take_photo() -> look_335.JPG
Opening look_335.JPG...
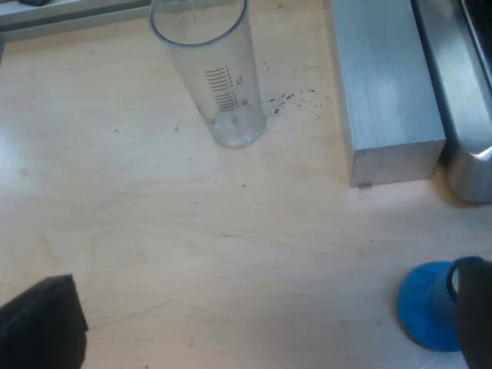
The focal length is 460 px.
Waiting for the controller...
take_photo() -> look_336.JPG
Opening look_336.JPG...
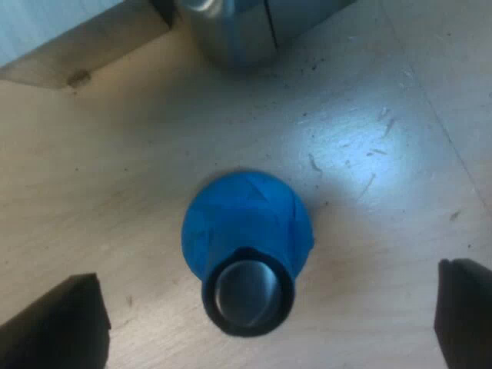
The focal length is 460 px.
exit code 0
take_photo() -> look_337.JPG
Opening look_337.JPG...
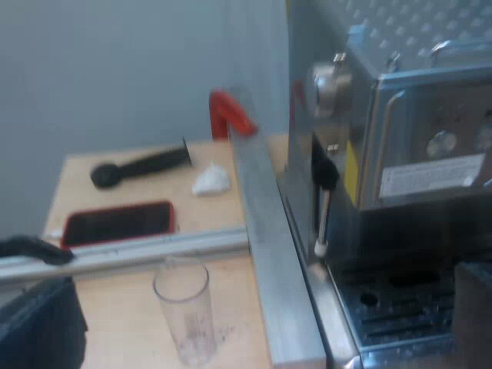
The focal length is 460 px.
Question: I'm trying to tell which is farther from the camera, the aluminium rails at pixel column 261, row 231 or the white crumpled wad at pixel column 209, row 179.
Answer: the white crumpled wad

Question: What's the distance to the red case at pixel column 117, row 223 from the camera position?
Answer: 0.632m

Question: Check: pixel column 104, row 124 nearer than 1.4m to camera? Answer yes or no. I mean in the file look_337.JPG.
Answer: yes

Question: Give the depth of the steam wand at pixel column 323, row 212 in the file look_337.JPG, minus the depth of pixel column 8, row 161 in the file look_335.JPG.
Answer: 0.100m

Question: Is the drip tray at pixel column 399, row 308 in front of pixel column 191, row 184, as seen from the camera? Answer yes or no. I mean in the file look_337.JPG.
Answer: yes

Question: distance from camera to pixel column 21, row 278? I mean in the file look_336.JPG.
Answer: 0.191m

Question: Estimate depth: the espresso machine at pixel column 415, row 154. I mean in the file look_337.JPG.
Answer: 0.296m

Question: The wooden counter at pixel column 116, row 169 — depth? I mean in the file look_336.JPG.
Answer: 0.185m

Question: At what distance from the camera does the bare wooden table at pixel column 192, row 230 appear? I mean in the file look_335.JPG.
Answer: 0.315m

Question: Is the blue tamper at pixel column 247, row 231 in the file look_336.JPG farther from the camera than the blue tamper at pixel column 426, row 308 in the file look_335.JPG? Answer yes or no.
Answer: no

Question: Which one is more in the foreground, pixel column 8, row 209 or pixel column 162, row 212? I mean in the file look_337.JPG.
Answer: pixel column 162, row 212

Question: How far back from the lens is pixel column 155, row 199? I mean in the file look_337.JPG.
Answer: 0.691m

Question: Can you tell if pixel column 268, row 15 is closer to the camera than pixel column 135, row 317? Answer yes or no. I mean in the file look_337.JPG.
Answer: no

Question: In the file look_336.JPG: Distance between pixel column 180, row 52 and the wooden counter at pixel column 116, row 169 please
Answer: 0.052m

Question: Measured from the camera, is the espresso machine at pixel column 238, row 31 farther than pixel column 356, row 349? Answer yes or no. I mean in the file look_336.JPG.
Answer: no

